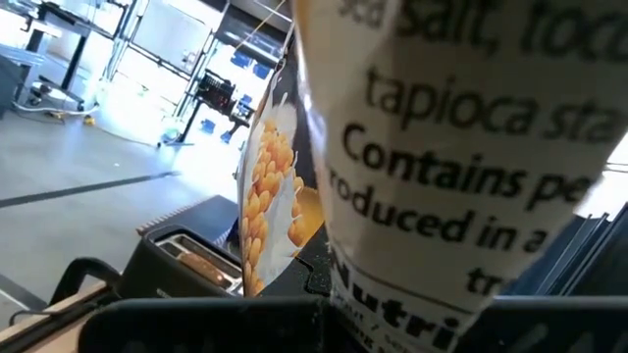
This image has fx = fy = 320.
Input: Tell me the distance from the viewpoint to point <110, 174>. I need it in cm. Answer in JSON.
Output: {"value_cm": 288}
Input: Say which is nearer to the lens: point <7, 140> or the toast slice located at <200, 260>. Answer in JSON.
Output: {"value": "toast slice located at <200, 260>"}
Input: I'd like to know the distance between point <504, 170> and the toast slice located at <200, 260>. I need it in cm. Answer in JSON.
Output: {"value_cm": 55}
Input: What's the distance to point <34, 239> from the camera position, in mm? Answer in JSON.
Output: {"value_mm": 1764}
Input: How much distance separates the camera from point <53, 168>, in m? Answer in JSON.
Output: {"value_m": 2.50}
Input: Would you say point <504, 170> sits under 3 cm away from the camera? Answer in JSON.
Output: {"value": false}
